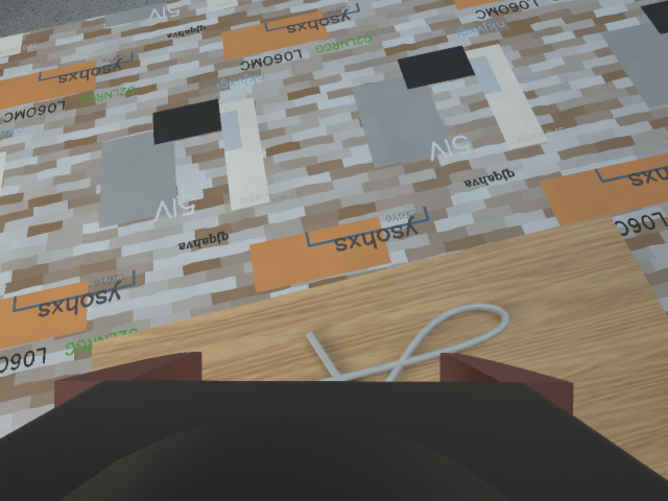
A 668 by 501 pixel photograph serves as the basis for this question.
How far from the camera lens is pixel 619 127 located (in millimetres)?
252

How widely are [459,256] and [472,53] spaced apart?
0.642 feet

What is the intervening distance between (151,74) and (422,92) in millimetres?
258

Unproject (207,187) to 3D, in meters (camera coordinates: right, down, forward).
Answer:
(-0.106, -0.053, 0.259)

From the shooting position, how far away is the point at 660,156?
0.794ft

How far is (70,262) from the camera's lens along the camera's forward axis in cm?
24.7

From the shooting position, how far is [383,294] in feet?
0.73

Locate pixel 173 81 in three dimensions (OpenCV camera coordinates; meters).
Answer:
(-0.153, -0.161, 0.296)

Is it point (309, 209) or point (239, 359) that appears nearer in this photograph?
point (239, 359)

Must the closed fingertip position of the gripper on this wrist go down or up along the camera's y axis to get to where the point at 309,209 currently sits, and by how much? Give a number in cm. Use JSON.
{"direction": "up", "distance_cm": 8.8}

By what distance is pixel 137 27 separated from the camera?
32.2 cm

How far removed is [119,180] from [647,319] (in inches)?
16.23

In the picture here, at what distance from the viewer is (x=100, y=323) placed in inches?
9.06

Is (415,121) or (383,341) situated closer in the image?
(383,341)

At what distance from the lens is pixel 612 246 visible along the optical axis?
8.76 inches

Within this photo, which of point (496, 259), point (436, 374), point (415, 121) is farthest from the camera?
point (415, 121)

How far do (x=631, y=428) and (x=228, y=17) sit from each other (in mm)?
471

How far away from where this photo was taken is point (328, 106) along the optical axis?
27.6 cm

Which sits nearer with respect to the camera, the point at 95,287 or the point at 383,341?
the point at 383,341

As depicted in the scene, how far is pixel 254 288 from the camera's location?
23.1 centimetres

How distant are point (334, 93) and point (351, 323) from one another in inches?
7.99

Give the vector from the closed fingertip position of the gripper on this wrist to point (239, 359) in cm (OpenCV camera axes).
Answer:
(-6.0, 2.1, 7.3)

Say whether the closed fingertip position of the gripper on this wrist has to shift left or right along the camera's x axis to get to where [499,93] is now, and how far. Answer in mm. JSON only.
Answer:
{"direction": "right", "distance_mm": 149}

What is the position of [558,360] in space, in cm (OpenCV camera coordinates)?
(14.7, 7.2, 20.3)

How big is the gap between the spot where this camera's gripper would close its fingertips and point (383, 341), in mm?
82

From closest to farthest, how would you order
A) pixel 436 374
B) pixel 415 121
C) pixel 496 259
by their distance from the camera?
pixel 436 374
pixel 496 259
pixel 415 121

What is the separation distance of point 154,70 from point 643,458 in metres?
0.48
